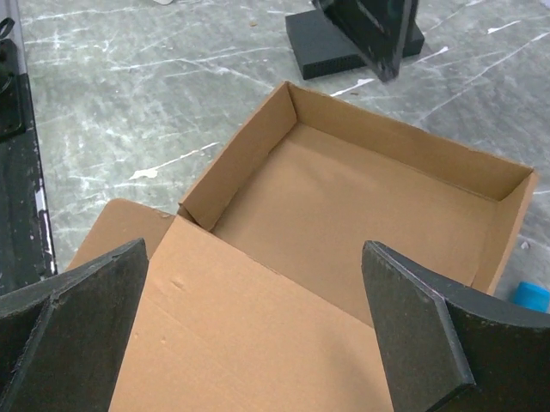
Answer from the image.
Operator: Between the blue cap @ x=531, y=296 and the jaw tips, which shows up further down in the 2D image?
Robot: the blue cap @ x=531, y=296
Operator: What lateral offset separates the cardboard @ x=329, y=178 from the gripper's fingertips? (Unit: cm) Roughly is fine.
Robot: right: 7
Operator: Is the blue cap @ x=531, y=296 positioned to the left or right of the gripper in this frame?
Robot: right
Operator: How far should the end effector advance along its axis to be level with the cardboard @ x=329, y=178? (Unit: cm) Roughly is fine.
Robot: 21
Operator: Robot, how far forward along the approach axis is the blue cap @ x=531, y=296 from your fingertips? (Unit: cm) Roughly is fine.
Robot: 7
